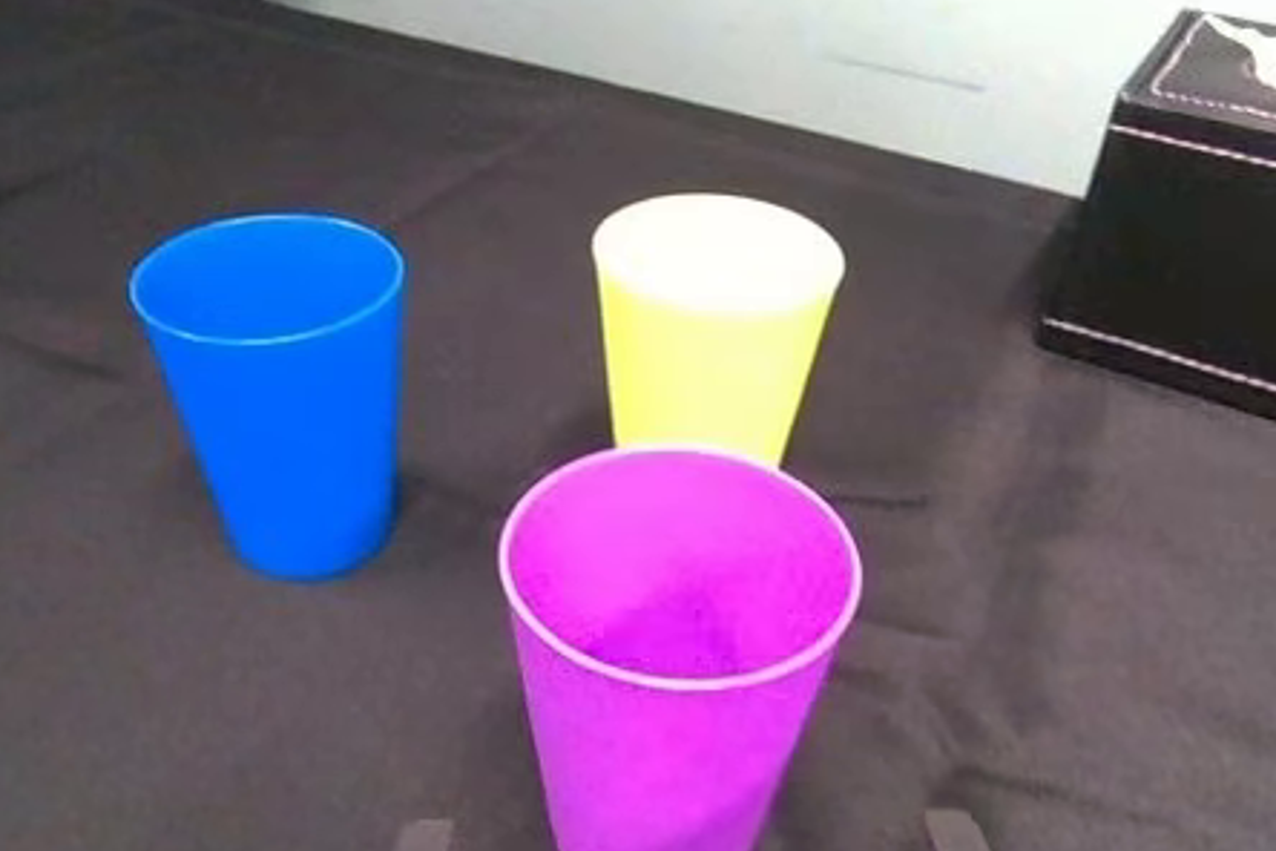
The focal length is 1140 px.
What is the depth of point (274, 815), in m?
0.250
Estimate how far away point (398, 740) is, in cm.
26.8
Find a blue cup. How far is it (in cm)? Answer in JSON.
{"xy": [277, 386], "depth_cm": 25.8}
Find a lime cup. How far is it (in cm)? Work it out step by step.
Position in the image: (714, 323)
Opposite edges: (599, 312), (821, 338)
Apparent size = √((821 − 599)² + (338 − 312)²) = 224 px
Actual size ≈ 5.7 cm
Depth = focal length × actual size / apparent size = 1140 × 5.7 / 224 = 29.0 cm
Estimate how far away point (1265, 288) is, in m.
0.370
